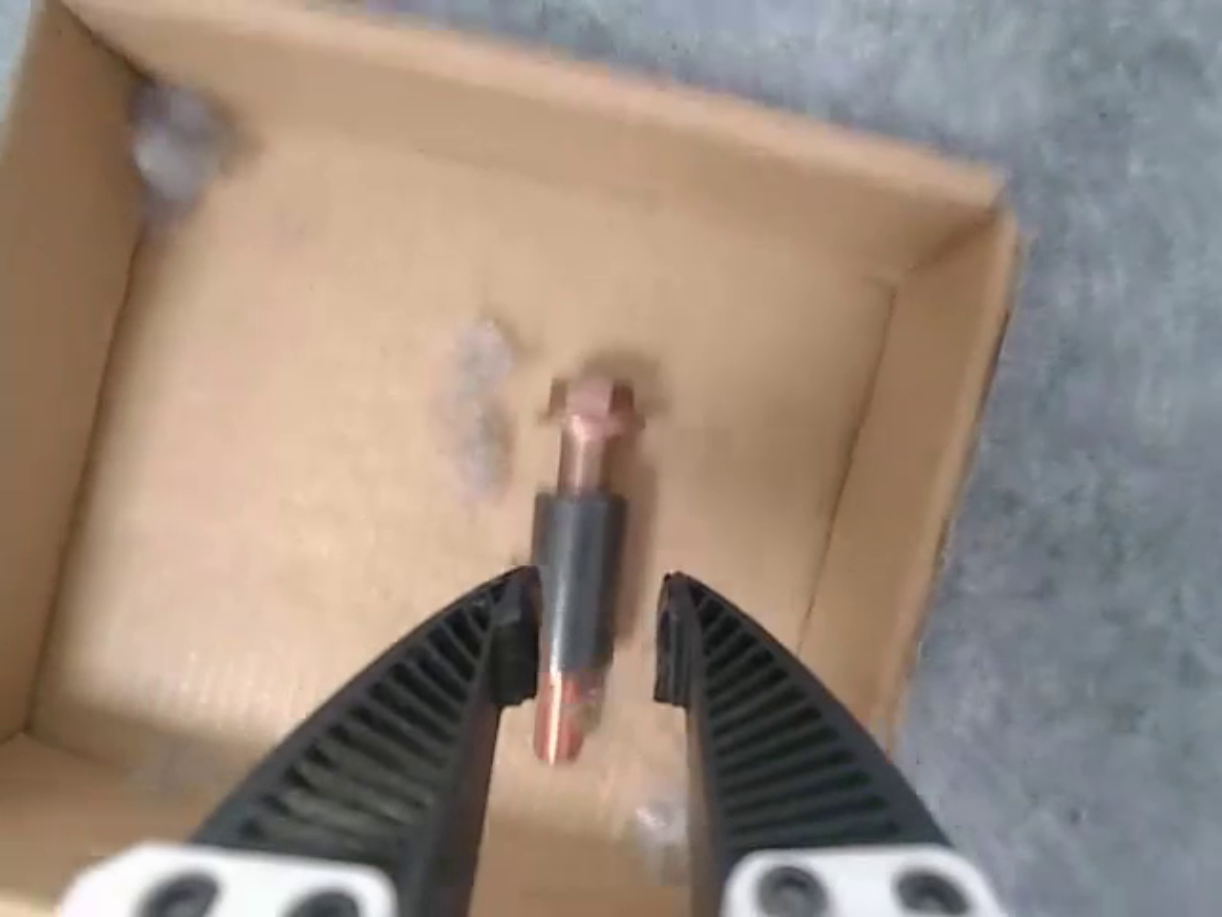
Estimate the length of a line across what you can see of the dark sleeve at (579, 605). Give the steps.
True size ~ 3.4 cm
Endpoints: (579, 495), (579, 669)
Size in the image = 669 - 495 = 174 px
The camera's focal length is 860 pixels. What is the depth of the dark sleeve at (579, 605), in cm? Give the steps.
Distance = focal length * true size / size in the image = 860 * 3.4 / 174 = 16.8 cm
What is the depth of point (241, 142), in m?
0.177
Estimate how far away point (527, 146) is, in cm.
16.6
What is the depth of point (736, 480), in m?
0.177
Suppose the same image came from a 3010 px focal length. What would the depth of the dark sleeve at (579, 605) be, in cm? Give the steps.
Distance = focal length * true size / size in the image = 3010 * 3.4 / 174 = 58.8 cm
